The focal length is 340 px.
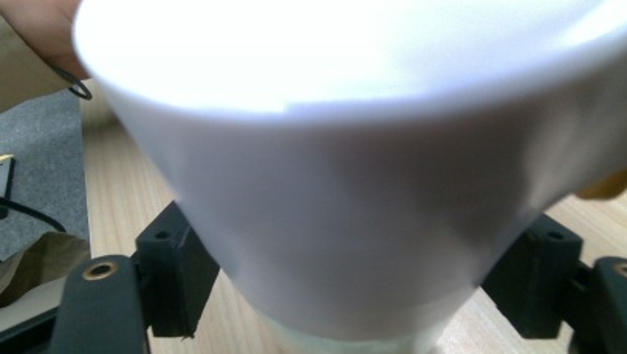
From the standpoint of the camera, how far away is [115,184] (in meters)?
0.179

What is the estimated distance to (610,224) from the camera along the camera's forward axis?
13.3 centimetres

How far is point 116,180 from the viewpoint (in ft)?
0.593

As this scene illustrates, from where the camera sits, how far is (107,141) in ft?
0.668
